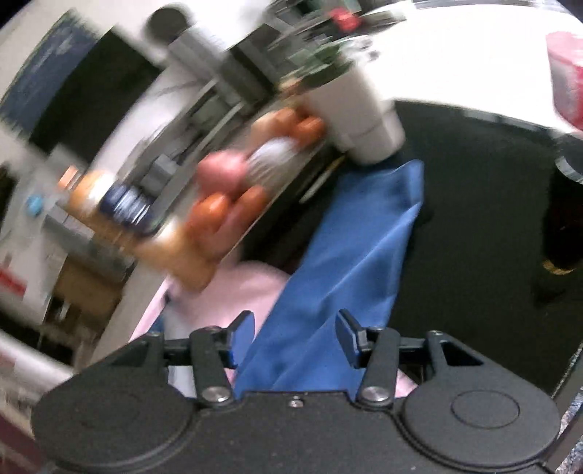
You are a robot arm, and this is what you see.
- the spot at pixel (x=231, y=300) camera range: 34.9 centimetres
- the spot at pixel (x=254, y=63) or the spot at pixel (x=250, y=407) farther away: the spot at pixel (x=254, y=63)
- greater camera distance (the spot at pixel (x=234, y=267), the spot at pixel (x=484, y=267)): the spot at pixel (x=234, y=267)
- nearest to cam (the spot at pixel (x=194, y=97)|the spot at pixel (x=337, y=72)): the spot at pixel (x=337, y=72)
